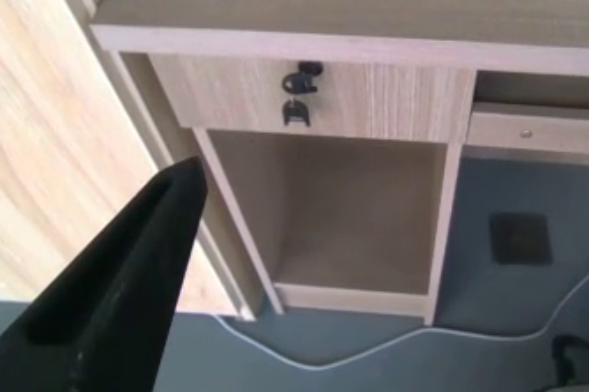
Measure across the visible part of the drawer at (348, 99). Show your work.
Actual size ≈ 29.4 cm
Endpoints: (166, 90), (469, 106)
Size in pixels = sqrt((469 - 166)^2 + (106 - 90)^2) = 303 px
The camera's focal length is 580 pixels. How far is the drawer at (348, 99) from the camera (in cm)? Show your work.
Distance = focal length * actual size / size in pixels = 580 * 29.4 / 303 = 56.3 cm
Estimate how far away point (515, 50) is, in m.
0.469
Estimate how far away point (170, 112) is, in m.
0.622
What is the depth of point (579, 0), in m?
0.493
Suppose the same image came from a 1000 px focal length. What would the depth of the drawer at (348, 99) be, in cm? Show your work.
Distance = focal length * actual size / size in pixels = 1000 * 29.4 / 303 = 97.0 cm
